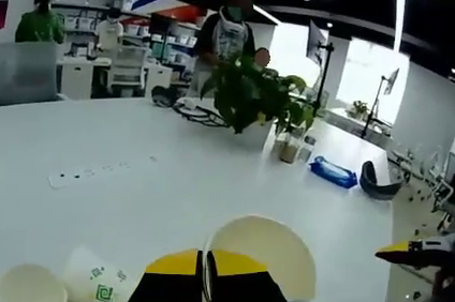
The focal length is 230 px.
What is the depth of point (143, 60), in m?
2.798
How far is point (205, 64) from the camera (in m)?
1.414
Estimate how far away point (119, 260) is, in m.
0.262
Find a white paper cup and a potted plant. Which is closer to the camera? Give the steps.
White paper cup: at (96, 283), depth ≈ 16.9 cm
Potted plant: at (253, 97), depth ≈ 62.9 cm
Depths: 16.9 < 62.9
Closer to the camera: white paper cup
